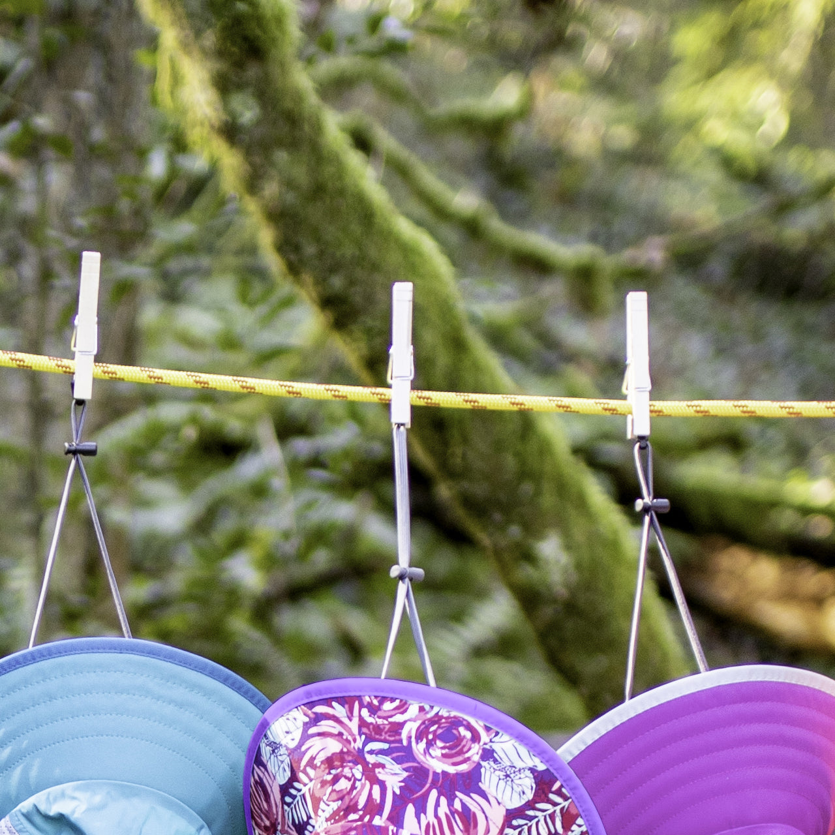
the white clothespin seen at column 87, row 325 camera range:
24 in
